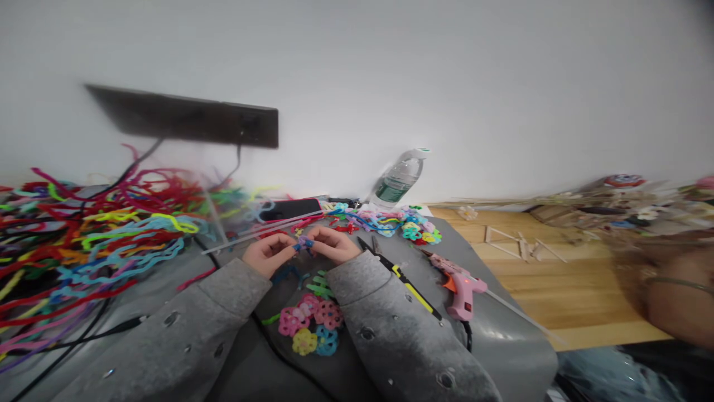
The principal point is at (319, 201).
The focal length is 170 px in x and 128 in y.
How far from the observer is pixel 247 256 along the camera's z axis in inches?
9.56

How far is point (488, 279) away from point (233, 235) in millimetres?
518

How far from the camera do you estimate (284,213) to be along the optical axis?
596 millimetres

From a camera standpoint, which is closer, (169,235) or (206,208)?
(169,235)

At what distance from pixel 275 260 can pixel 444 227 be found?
17.73 inches

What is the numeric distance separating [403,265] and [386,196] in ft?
0.647

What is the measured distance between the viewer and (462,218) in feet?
1.690

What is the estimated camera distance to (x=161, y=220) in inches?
10.69

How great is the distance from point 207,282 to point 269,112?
33.0cm

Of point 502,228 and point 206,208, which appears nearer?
point 206,208

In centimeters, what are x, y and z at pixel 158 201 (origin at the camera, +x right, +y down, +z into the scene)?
(-27.8, -0.1, 30.0)

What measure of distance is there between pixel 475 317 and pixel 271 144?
54.6 cm

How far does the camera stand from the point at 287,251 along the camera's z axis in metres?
0.249

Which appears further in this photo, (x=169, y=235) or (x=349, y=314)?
(x=169, y=235)

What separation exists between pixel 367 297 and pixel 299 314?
0.099m

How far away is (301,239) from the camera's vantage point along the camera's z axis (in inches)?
10.66

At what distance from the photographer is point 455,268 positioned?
1.067 feet

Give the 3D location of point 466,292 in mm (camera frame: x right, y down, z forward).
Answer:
(249, 204, 294)

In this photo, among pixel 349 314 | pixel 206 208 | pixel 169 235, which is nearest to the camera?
pixel 349 314

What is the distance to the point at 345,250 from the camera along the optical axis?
0.850ft

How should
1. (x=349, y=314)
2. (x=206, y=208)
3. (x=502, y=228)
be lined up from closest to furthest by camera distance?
(x=349, y=314), (x=206, y=208), (x=502, y=228)

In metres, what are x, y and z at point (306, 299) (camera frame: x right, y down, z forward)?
(-0.018, 0.189, 0.254)

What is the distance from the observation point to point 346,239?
0.917 ft
